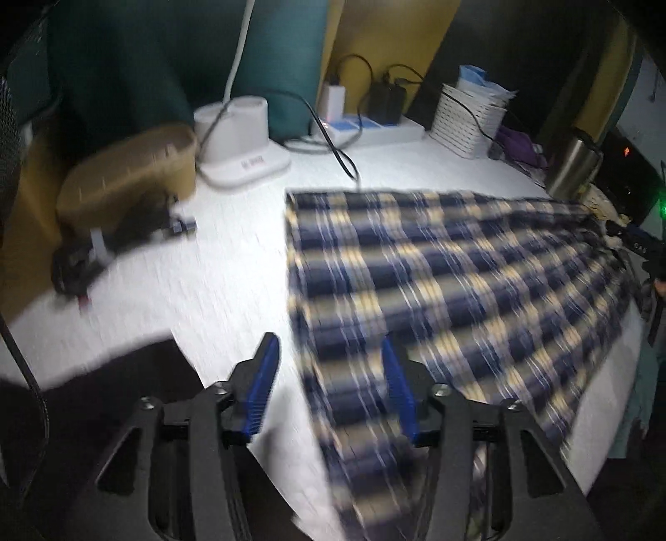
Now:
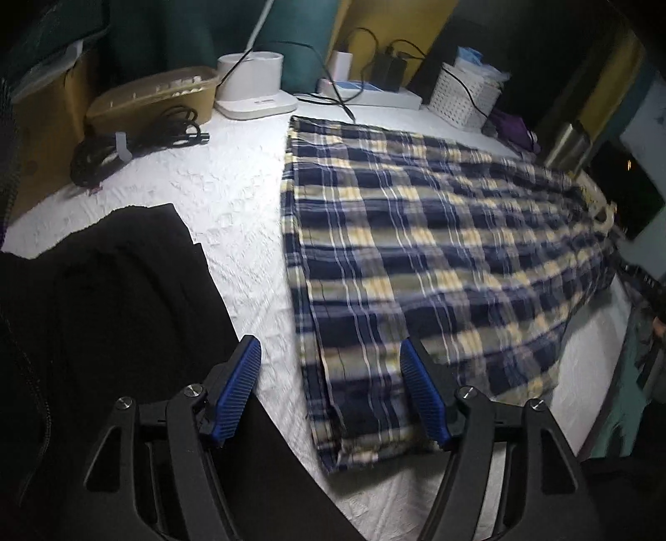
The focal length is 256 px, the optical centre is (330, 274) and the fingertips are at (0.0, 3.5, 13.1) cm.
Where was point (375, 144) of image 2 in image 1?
[387, 216]
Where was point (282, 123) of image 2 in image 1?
[276, 193]
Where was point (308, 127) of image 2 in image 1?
[308, 205]
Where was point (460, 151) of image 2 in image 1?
[478, 205]
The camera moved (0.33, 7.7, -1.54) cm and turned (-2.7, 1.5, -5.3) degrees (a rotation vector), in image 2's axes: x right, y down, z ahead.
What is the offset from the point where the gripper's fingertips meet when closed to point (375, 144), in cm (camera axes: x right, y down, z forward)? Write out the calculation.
Same point in image 1: (387, 216)
Lens distortion: too large to triangulate
Depth by eye ≈ 24.1 cm
Right of the camera ≈ 4.8 cm
Down from the camera ≈ -13.7 cm
From the fingertips = (right, down, depth) - fingertips = (4.8, -13.7, 24.1) - (0.0, 3.5, 13.1) = (4.8, -17.2, 11.0) cm
Between the fingers? no
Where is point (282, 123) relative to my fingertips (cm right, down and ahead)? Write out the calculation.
Same point in image 1: (276, 193)
Lens distortion: too large to triangulate
Depth by eye ≈ 26.2 cm
Right of the camera ≈ -5.7 cm
Down from the camera ≈ -18.0 cm
From the fingertips = (right, down, depth) - fingertips = (-5.7, -18.0, 26.2) - (0.0, 3.5, 13.1) = (-5.7, -21.5, 13.1) cm
Between the fingers? no
